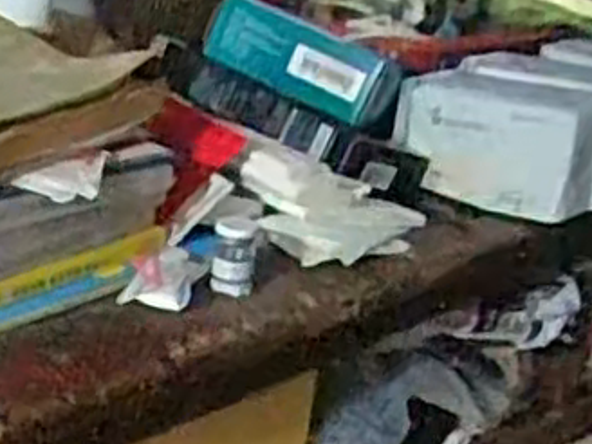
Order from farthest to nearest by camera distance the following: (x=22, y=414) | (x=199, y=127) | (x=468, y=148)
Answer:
(x=468, y=148) > (x=199, y=127) > (x=22, y=414)

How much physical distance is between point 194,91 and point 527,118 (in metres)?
0.213

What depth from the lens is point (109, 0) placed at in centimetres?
93.2

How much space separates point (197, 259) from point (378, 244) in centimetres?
12.9

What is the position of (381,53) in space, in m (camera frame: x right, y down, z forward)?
(0.054, -0.112, 0.820)

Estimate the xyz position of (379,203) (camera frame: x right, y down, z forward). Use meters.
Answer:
(0.049, -0.011, 0.736)

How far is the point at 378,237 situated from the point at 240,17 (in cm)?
18.4

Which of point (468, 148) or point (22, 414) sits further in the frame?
point (468, 148)

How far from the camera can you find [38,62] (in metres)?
0.641

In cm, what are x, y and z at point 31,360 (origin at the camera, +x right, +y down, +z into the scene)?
(-12.1, 6.3, 52.2)

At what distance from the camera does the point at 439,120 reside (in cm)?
80.1

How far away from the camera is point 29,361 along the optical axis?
1.701 feet

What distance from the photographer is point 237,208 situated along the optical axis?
69.1cm

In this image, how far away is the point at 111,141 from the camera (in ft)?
2.013

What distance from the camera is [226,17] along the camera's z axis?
2.573 ft

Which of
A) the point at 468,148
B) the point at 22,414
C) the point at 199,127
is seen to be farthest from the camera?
the point at 468,148

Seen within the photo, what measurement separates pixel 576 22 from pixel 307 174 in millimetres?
335

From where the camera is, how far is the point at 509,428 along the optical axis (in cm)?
88.3

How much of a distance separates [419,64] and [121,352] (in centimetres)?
38.2

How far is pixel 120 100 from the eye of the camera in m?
0.616

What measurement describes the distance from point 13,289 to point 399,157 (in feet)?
1.023
